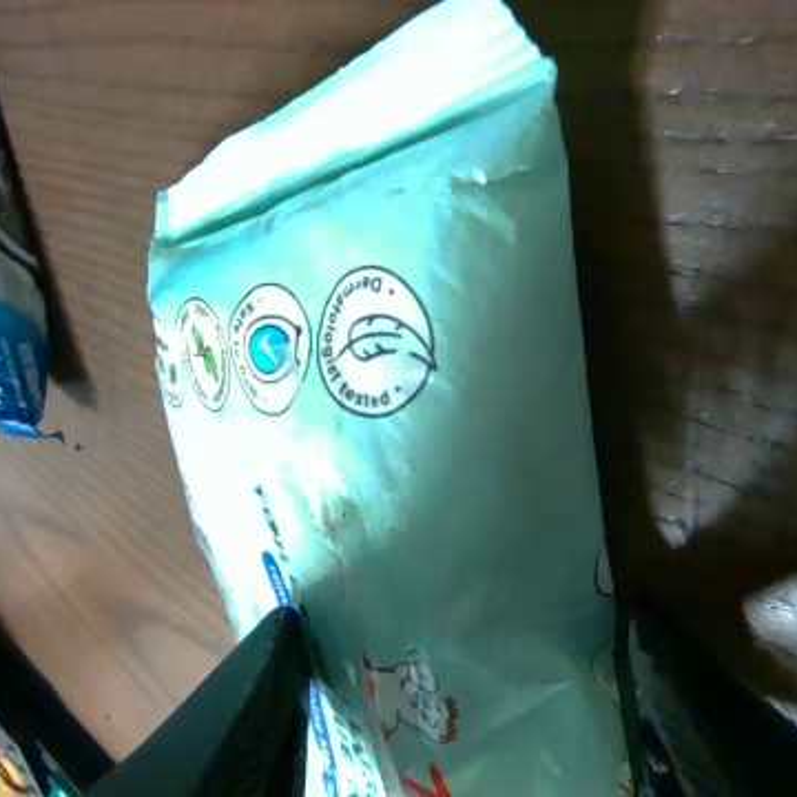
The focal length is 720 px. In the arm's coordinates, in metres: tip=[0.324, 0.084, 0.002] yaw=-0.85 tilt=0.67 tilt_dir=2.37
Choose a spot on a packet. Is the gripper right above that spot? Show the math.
Packet: pixel (359, 288)
Where the gripper would land: (443, 659)
Error right in the image ~ -0.008 m
Error up in the image ~ 0.051 m
Image right, in the arm's axes = (cos(yaw), sin(yaw)) = (cos(-0.85), sin(-0.85)) = (0.660, -0.751)
Image up, in the arm's axes = (-sin(yaw), cos(yaw)) = (0.751, 0.660)
Move = error right * image right + error up * image up = -0.008 * (0.660, -0.751) + 0.051 * (0.751, 0.660) = (0.033, 0.040) m
New position = tip + move = (0.324, 0.084) + (0.033, 0.040) = (0.357, 0.124) m
Distance to move = sqrt(0.033**2 + 0.040**2) = 0.052 m
Lined up (within 0.02 m)? 0.052 >= 0.02, so no
